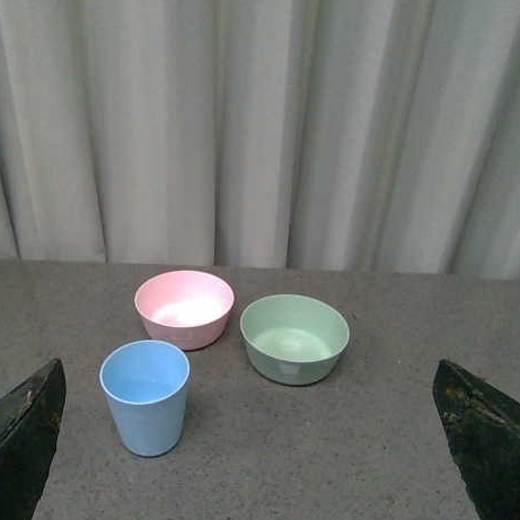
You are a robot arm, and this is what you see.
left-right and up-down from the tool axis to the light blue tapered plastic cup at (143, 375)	left by 6.6 centimetres, down by 23.2 centimetres
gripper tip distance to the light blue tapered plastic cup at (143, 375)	34.4 centimetres
